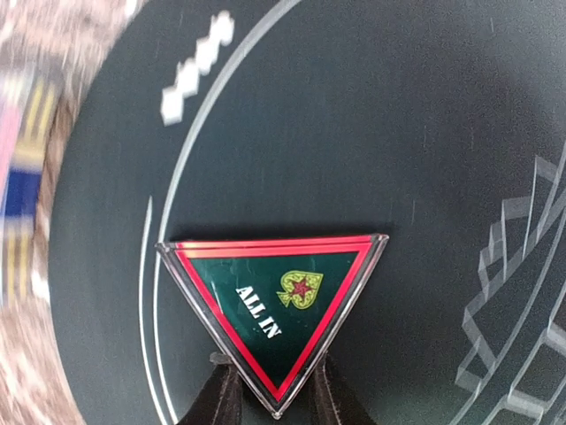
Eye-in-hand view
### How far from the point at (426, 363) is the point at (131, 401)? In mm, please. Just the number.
116

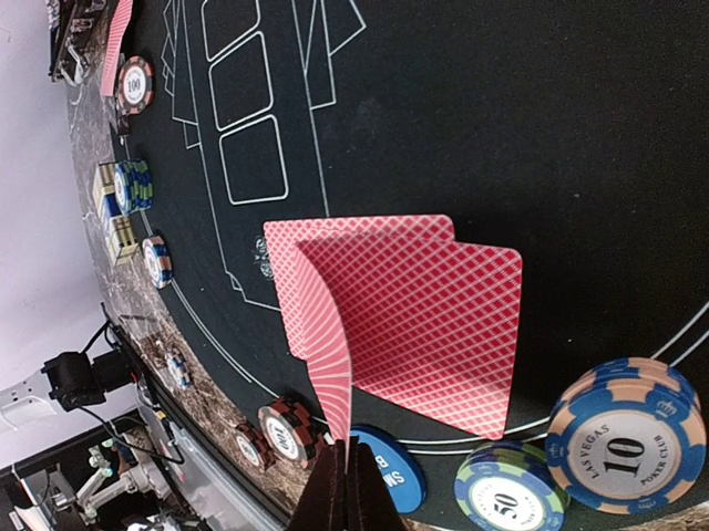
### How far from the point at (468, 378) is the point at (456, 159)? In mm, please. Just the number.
64

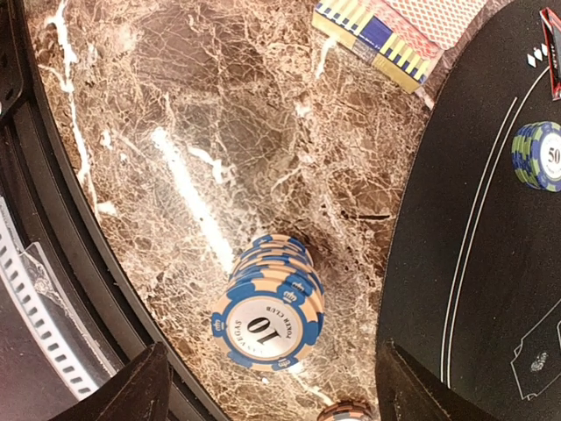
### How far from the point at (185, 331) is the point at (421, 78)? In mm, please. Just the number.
191

